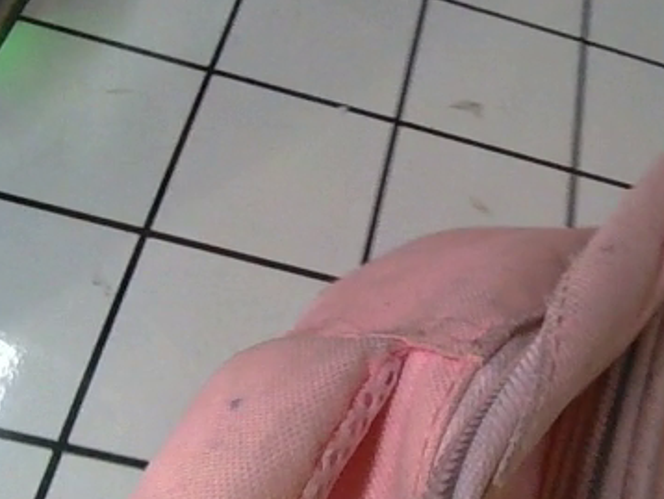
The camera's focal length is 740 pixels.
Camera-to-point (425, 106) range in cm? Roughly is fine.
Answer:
40 cm.
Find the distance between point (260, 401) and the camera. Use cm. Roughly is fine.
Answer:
Roughly 11 cm.
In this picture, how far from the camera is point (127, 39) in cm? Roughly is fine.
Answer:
Roughly 39 cm from the viewpoint.
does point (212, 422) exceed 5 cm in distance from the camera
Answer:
yes
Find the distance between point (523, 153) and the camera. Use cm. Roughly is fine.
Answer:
Maybe 39 cm.
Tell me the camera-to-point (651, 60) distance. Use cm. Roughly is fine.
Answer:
Around 44 cm.
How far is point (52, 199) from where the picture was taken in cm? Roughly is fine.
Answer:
Point (52, 199) sits about 34 cm away.
